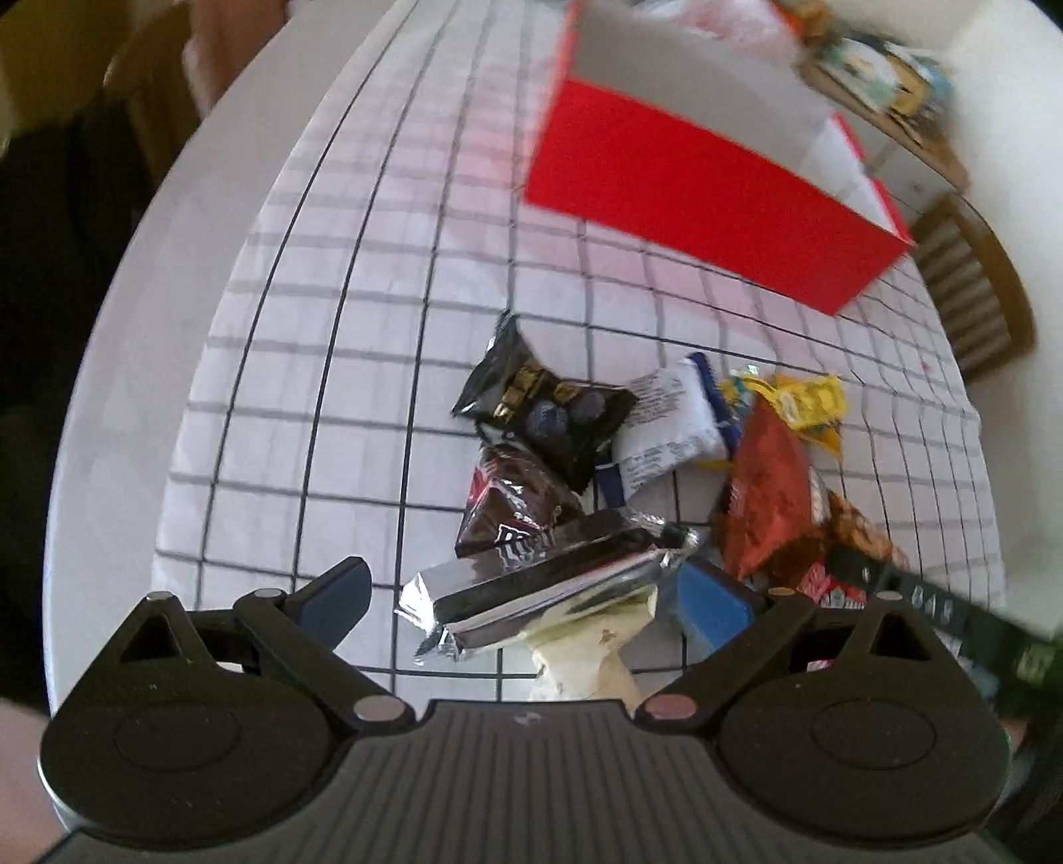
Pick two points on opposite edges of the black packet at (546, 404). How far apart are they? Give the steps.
True span ≈ 6.9 cm
Edges: (480, 363), (606, 441)
Span in pixels = √((606 − 480)² + (441 − 363)²) = 148 px
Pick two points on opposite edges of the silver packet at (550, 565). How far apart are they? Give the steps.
True span ≈ 3.7 cm
Edges: (540, 534), (569, 621)
Span in pixels = √((569 − 540)² + (621 − 534)²) = 92 px
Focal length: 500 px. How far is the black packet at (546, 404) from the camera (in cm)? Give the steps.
Depth = focal length × true span ÷ span in pixels = 500 × 6.9 ÷ 148 = 23.3 cm
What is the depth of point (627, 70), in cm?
35.2
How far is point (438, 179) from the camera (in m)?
0.295
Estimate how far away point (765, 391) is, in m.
0.262
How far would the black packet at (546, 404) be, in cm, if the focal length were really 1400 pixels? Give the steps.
Depth = focal length × true span ÷ span in pixels = 1400 × 6.9 ÷ 148 = 65.3 cm
